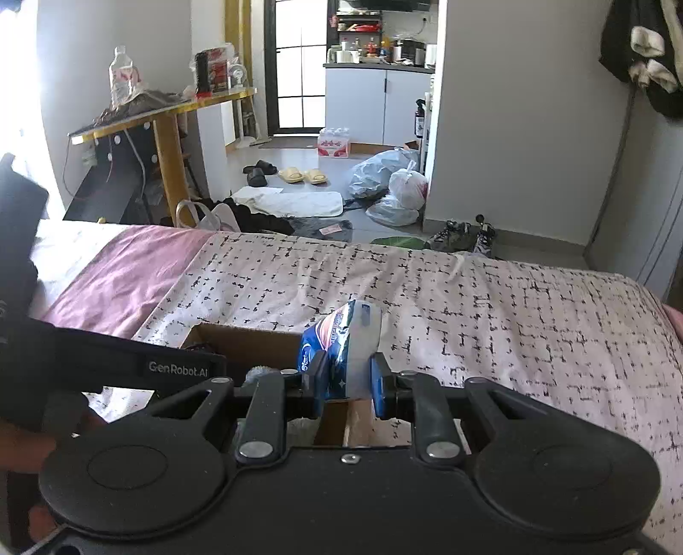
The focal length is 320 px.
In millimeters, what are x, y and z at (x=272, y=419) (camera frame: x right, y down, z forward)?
(-18, 32, 67)

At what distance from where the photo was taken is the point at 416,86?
2099 mm

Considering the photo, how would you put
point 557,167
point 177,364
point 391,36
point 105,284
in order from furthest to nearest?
point 391,36 → point 557,167 → point 105,284 → point 177,364

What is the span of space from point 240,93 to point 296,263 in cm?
51.5

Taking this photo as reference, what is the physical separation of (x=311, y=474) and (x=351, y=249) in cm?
48.6

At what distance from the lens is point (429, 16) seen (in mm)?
2012

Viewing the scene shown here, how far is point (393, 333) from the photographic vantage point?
15.73 inches

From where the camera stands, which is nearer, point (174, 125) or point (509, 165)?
point (174, 125)

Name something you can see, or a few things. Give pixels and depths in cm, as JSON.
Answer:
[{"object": "blue tissue pack", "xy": [342, 346], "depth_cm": 13.7}, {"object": "box", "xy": [248, 341], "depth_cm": 26.9}]

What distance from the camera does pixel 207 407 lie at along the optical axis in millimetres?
71

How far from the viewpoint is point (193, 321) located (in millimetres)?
407

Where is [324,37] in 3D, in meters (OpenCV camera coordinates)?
(-0.235, -2.285, 2.340)

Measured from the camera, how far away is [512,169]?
125.4 centimetres

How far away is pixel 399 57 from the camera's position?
2145 mm

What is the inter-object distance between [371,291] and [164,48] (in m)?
1.623

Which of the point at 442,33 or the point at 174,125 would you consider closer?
the point at 174,125

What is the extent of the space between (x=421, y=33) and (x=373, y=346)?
302.9 cm

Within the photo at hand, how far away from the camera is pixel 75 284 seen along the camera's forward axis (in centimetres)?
45.6
